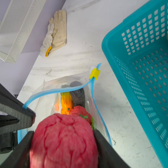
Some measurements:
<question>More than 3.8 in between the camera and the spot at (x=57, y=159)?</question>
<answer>No.</answer>
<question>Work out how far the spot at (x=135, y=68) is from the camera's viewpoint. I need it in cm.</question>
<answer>Around 30.1 cm.</answer>
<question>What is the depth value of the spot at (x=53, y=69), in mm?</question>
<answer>Around 456 mm.</answer>
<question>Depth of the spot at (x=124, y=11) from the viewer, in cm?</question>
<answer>Around 35.7 cm.</answer>
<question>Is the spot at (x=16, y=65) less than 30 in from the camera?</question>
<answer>Yes.</answer>
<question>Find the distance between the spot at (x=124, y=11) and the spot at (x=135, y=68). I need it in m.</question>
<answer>Around 0.200 m.</answer>
